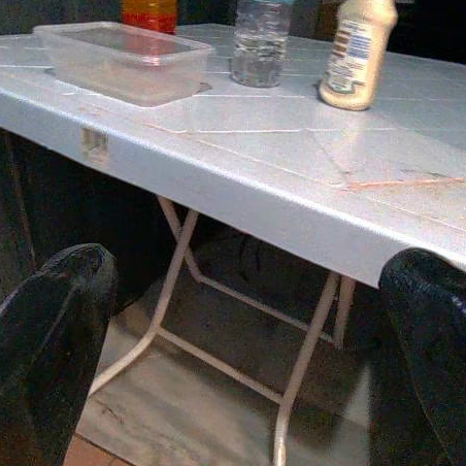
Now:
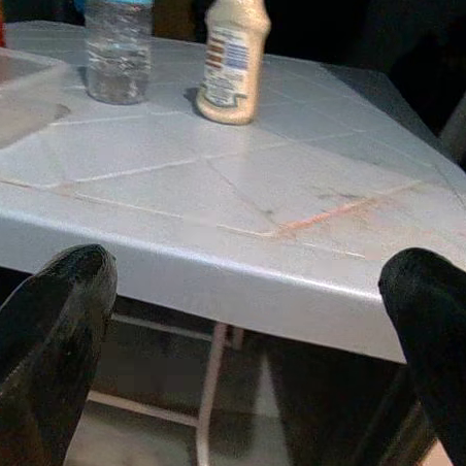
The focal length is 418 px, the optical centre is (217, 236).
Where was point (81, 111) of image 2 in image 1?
[221, 89]
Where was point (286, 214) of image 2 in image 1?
[361, 176]
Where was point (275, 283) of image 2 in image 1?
[329, 220]
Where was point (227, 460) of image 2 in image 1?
[305, 449]
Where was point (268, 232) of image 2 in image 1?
[337, 185]
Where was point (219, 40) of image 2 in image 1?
[345, 32]
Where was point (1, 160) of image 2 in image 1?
[151, 113]
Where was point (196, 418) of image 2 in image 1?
[281, 395]
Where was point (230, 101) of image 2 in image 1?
[348, 87]
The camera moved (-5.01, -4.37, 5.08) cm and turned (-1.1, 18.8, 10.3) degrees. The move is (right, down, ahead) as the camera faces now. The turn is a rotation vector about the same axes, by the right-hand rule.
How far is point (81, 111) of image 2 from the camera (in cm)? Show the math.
In image 1: (221, 89)
Lens distortion: small
With the camera's turn undone = (221, 89) rotated by (1.1, -18.8, -10.3) degrees = (49, 85)
Disparity in x = 49 - 81 = -32 px
Pixels from centre = 49 - 217 = -168 px
Depth = (focal length × move right - pixels from centre × move ahead) / disparity = (418 × (-5.01) - (-168) × 5.08) / (-32) = (-2094.18 - (-853.44)) / (-32) = -1240.74 / (-32) = 38.8 cm
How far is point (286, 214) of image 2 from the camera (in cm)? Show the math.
In image 1: (361, 176)
Lens distortion: small
With the camera's turn undone = (361, 176) rotated by (1.1, -18.8, -10.3) degrees = (207, 159)
Disparity in x = 207 - 286 = -79 px
Pixels from centre = 207 - 217 = -10 px
Depth = (focal length × move right - pixels from centre × move ahead) / disparity = (418 × (-5.01) - (-10) × 5.08) / (-79) = (-2094.18 - (-50.8)) / (-79) = -2043.38 / (-79) = 25.9 cm
